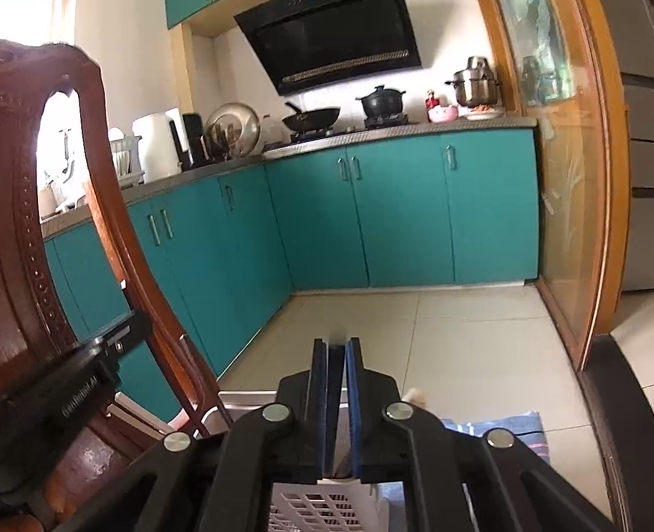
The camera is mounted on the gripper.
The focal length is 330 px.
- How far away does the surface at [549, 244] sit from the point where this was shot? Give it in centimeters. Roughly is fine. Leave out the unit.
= 118
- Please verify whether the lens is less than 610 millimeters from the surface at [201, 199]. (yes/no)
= no
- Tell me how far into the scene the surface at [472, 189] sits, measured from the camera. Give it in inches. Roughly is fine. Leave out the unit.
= 51
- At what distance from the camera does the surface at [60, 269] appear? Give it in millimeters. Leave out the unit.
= 616
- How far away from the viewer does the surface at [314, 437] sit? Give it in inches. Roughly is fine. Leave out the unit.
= 3
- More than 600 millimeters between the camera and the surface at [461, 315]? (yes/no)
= yes
